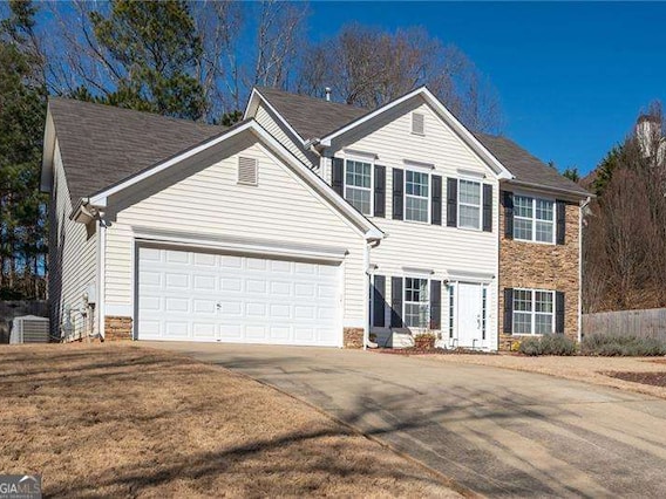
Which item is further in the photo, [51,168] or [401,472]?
[51,168]

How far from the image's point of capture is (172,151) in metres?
20.6

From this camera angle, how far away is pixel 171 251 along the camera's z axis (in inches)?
653

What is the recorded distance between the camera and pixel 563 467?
7.44 metres

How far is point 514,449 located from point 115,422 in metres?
3.96

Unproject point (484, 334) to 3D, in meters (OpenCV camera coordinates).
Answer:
(4.60, 2.57, 23.38)

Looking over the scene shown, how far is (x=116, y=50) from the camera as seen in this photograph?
33.3 meters

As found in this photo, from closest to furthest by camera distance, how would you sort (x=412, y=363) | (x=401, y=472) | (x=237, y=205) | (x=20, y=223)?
1. (x=401, y=472)
2. (x=412, y=363)
3. (x=237, y=205)
4. (x=20, y=223)

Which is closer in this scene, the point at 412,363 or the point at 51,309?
the point at 412,363

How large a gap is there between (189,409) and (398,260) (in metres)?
14.3

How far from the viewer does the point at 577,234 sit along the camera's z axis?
85.5 ft

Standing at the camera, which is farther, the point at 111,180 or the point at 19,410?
the point at 111,180

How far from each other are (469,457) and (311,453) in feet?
5.36

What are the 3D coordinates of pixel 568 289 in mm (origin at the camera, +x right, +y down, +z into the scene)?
(7809, 1343, 25614)

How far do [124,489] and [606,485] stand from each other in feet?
14.0

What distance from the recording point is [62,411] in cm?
754

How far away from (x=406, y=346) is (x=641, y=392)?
9.87m

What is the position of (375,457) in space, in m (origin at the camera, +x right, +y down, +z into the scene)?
(0.39, 1.88, 6.98)

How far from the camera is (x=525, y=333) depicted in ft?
80.1

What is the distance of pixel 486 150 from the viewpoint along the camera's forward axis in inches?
916

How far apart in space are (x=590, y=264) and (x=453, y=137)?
1636 cm

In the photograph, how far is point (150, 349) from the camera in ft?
43.3

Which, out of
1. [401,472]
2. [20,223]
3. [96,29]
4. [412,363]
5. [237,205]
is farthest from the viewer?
[96,29]
